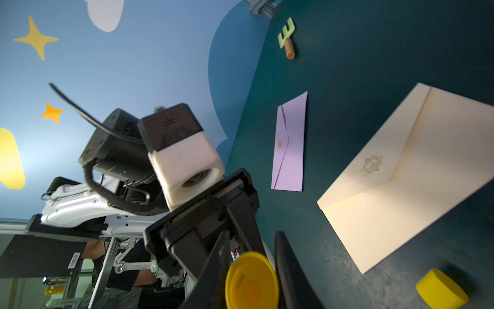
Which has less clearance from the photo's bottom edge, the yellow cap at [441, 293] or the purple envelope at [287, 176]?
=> The yellow cap.
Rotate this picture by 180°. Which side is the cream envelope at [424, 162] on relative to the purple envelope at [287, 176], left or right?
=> Left.
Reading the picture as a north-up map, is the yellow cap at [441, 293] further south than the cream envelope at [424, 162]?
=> Yes.
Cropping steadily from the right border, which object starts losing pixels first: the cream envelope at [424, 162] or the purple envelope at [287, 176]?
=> The cream envelope.
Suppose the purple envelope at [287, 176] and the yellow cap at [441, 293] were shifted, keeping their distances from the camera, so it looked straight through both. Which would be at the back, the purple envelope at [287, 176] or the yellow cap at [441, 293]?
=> The purple envelope.
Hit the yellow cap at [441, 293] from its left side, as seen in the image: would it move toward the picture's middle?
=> No.
